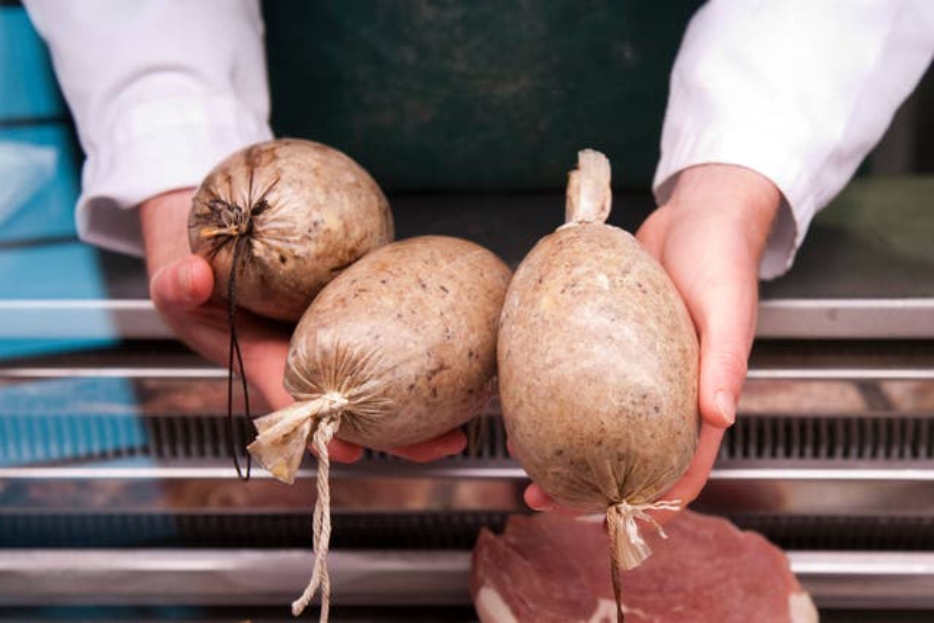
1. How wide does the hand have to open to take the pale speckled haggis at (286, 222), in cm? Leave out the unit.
10.5
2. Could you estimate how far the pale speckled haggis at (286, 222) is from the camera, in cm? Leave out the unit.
70.6
